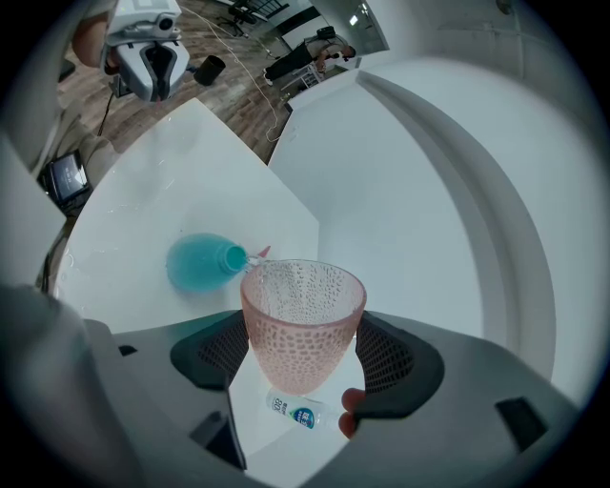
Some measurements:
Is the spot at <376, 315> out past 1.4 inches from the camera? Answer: yes
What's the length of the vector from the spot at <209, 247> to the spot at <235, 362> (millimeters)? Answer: 103
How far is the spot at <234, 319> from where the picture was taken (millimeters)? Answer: 75
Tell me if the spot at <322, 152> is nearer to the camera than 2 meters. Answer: yes
